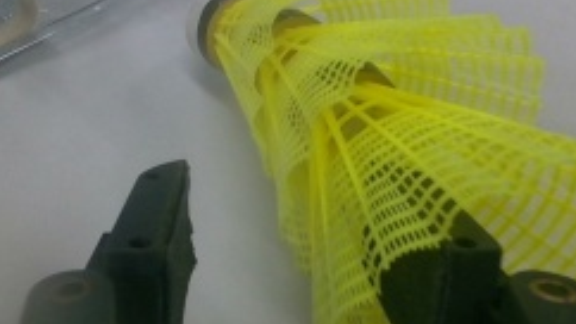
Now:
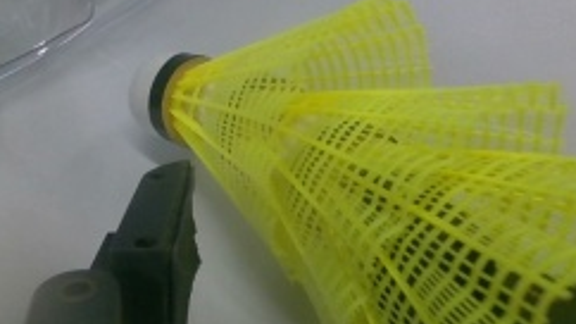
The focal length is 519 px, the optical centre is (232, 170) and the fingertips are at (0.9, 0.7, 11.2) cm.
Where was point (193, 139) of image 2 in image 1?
[230, 66]
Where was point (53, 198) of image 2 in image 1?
[106, 130]
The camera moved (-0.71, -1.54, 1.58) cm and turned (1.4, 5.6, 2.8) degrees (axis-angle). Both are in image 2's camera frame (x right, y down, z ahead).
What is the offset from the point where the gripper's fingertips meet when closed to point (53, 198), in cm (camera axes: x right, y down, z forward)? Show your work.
Same point in image 1: (106, 130)
Lens distortion: small
With the camera's turn undone = (106, 130) rotated by (-1.4, -5.6, -2.8) degrees = (49, 149)
Disparity in y = 149 − 198 = -49 px
Pixels from centre = 149 − 170 = -21 px
Depth = (focal length × move down − pixels from centre × move ahead) ÷ disparity = (519 × (-1.54) − (-21) × 1.58) ÷ (-49) = (-799.26 − (-33.18)) ÷ (-49) = -766.08 ÷ (-49) = 15.6 cm
Right of the camera = (x − centre x) × depth ÷ focal length = (53 − 232) × 15.6 ÷ 519 = -5.4 cm
Down from the camera = (y − centre y) × depth ÷ focal length = (198 − 170) × 15.6 ÷ 519 = 0.8 cm
From the fingertips = (right, down, depth) − fingertips = (-5.4, 0.8, 15.6) − (0.9, 0.7, 11.2) = (-6.3, 0.1, 4.4) cm
Between the fingers? no
